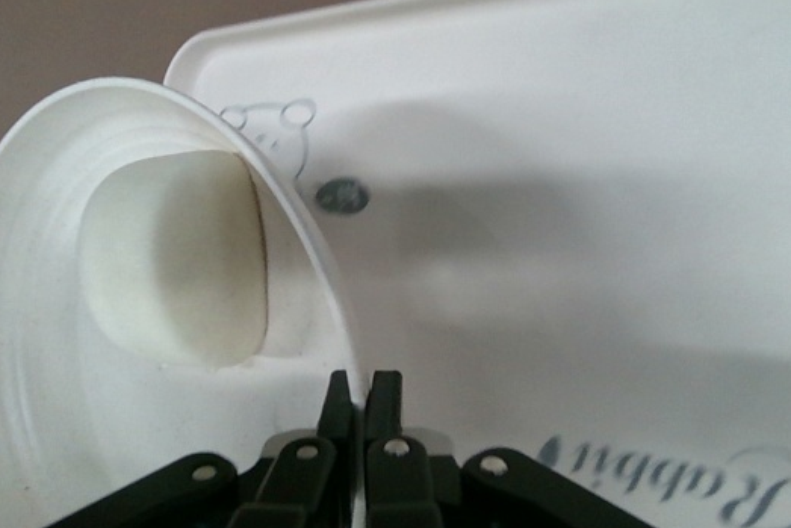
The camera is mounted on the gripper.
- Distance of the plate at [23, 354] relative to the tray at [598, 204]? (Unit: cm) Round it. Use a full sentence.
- As the crow flies, the tray at [598, 204] to the plate at [23, 354] is 22 centimeters.
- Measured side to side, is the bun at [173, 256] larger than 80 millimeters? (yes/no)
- no
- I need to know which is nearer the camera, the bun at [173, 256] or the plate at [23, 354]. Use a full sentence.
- Comparing how far the bun at [173, 256] and the plate at [23, 354] are from the camera, the nearer is the bun.
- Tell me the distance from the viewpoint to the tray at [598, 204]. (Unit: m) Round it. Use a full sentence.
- The tray at [598, 204] sits 0.20 meters from the camera.
